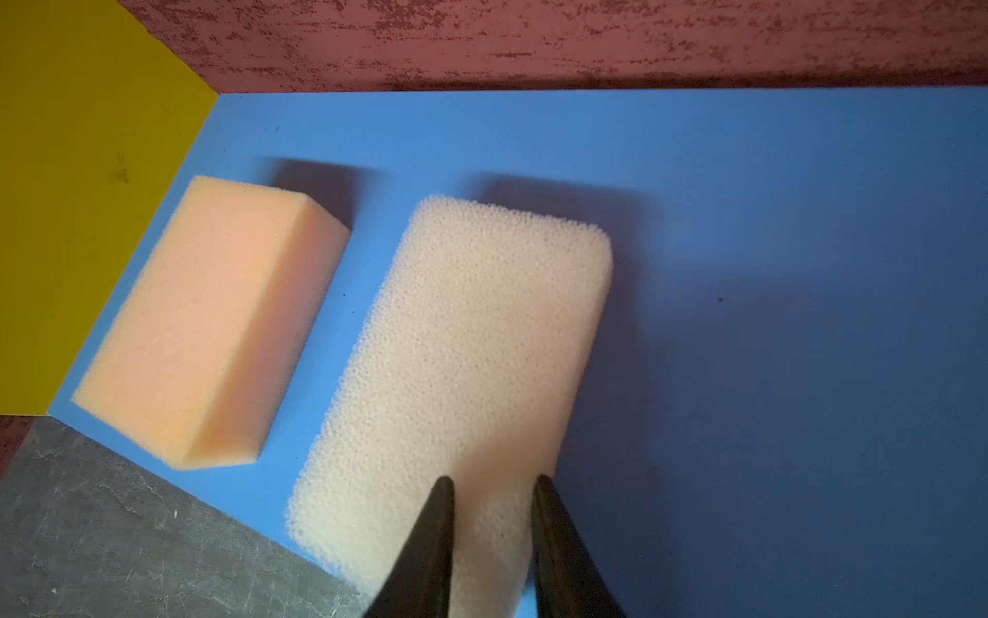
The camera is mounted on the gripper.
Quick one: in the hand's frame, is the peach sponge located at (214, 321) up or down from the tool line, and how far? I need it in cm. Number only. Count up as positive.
2.2
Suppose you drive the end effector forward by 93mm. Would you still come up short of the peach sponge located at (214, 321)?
no
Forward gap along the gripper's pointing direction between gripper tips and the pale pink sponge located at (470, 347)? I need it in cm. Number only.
2.5
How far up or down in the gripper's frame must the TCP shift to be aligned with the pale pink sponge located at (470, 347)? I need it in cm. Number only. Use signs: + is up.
2.9
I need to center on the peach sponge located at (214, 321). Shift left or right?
left
